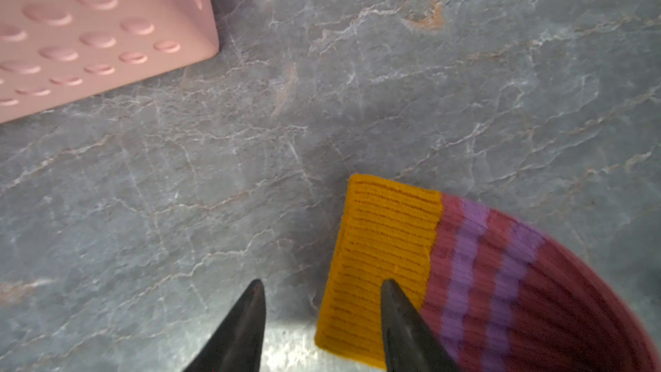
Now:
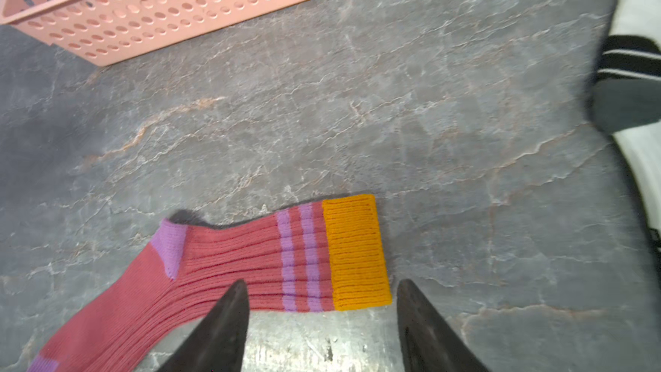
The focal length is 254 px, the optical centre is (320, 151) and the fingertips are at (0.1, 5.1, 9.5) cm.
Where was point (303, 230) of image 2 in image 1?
out of view
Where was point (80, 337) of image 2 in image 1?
out of view
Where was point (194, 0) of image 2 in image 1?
out of view
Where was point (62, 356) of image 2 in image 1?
out of view
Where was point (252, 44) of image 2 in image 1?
[97, 155]
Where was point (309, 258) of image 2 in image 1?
out of view
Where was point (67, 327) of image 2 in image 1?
out of view
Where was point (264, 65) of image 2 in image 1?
[128, 207]
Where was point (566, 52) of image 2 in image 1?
out of view
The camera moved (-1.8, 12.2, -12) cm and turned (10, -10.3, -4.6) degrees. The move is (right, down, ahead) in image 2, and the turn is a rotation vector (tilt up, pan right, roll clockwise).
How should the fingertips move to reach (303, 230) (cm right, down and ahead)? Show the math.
Same point in image 1: out of view, so can't triangulate
Depth ≈ 19.5 cm
Right of the camera ≈ -1.3 cm
Down from the camera ≈ 5.6 cm
Offset = (right, down, depth) − fingertips = (-1.3, 5.6, 19.5) − (0.1, 5.1, 9.5) = (-1.4, 0.5, 10.0) cm
Would the fingertips close on that exact spot? no
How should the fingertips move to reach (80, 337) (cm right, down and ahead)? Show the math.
Same point in image 1: out of view, so can't triangulate
Depth ≈ 21.3 cm
Right of the camera ≈ -20.2 cm
Down from the camera ≈ 14.6 cm
Offset = (right, down, depth) − fingertips = (-20.2, 14.6, 21.3) − (0.1, 5.1, 9.5) = (-20.3, 9.5, 11.8) cm
Would the fingertips close on that exact spot? no
